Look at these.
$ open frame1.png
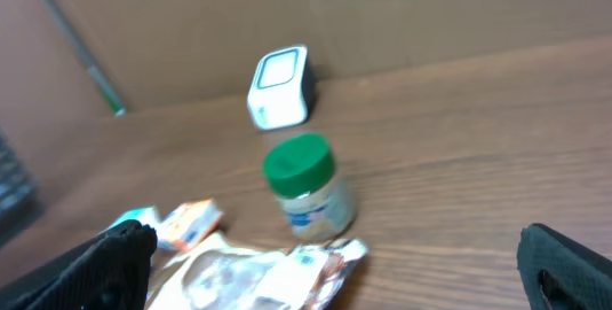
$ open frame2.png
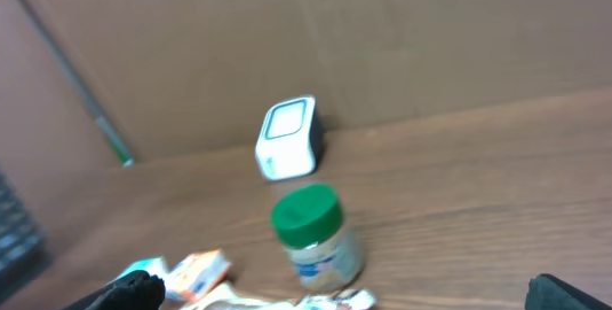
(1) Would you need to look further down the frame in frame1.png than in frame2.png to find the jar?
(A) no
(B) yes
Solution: (A)
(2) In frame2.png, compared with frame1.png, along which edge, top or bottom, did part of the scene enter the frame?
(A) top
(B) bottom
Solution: (A)
